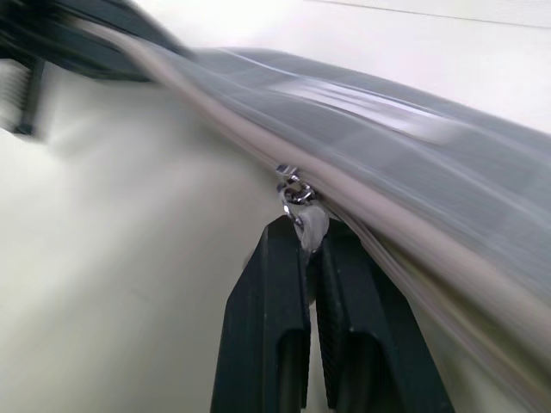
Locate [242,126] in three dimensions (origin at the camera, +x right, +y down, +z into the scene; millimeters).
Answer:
(-8, -23, 96)

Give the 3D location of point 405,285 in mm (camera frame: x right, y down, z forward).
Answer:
(30, 17, 74)

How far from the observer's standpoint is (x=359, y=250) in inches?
2.76

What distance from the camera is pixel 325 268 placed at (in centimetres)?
6.9

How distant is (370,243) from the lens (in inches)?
3.02

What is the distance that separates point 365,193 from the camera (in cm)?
7.9

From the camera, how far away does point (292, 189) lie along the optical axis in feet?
0.267

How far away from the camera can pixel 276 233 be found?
0.074m

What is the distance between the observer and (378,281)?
0.216 feet

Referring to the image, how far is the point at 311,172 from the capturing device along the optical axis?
0.274 feet

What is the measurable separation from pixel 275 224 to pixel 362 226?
0.79 inches

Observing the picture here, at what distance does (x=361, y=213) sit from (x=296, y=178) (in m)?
0.018

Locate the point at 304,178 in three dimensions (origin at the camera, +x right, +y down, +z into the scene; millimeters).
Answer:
(8, -7, 83)

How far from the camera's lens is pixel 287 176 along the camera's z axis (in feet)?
0.274
